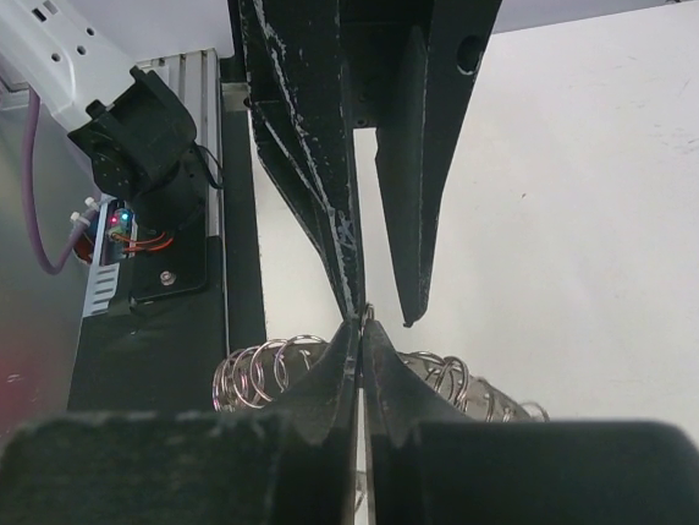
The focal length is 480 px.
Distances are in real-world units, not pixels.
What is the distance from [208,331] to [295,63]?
33.9 centimetres

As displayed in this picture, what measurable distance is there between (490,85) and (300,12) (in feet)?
1.770

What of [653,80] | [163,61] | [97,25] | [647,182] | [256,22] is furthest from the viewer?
[163,61]

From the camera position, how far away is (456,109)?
132mm

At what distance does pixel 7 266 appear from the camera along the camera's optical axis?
487mm

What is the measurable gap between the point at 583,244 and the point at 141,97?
0.404m

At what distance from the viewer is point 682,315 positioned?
387 mm

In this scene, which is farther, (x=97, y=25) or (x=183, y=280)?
(x=97, y=25)

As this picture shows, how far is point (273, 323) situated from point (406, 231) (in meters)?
0.288

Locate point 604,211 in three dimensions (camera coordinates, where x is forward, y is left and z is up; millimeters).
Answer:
(458, -250, 50)

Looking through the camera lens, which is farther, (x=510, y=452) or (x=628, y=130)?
(x=628, y=130)

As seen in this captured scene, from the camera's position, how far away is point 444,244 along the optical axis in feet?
1.492

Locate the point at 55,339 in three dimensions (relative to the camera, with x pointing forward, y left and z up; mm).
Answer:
(430, 263, -69)

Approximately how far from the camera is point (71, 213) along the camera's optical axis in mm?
526

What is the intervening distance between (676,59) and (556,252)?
36.2 cm

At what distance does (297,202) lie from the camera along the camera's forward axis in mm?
169

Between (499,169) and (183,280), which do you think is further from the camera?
(499,169)

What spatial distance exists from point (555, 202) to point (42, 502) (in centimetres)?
50.0

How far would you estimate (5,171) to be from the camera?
1.886 feet

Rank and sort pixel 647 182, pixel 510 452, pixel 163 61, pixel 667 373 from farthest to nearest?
pixel 163 61 → pixel 647 182 → pixel 667 373 → pixel 510 452

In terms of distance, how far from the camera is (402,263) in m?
0.159

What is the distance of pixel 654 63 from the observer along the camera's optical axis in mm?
586

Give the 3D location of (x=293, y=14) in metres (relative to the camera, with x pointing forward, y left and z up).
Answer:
(0.111, 0.013, 0.057)
